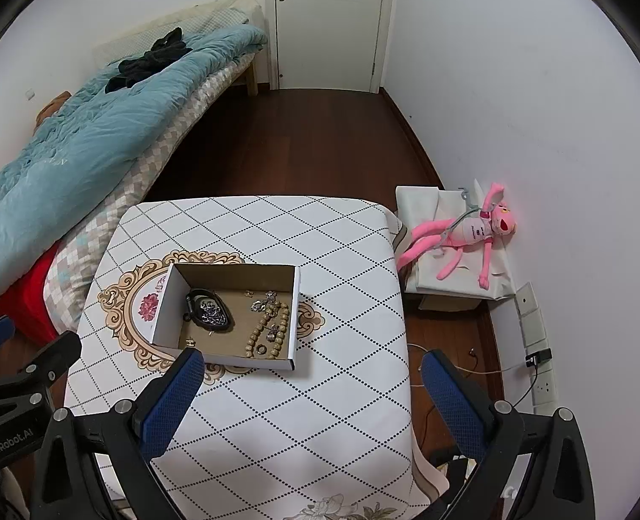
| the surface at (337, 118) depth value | 153.1cm |
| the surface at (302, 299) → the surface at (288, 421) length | 17.0cm |
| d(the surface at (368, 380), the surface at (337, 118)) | 163.2cm |
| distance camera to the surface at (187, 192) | 110.1cm |
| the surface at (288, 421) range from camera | 27.4cm |
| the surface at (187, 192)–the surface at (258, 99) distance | 112.0cm |
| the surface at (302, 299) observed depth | 36.8cm |
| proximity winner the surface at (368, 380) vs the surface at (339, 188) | the surface at (368, 380) |
